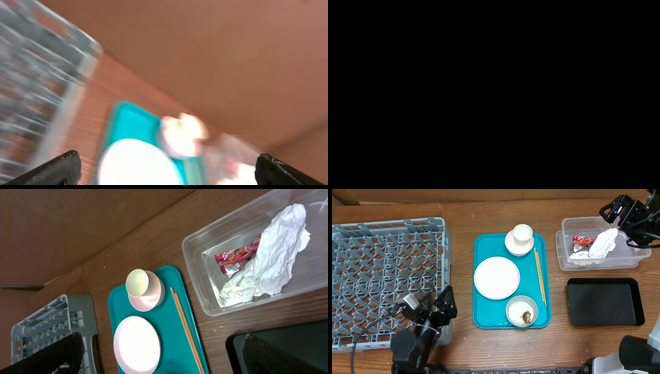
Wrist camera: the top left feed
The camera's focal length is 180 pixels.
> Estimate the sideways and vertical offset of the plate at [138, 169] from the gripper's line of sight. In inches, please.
Left: 2.6 inches; down: 9.5 inches.
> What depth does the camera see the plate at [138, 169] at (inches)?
15.5 inches.
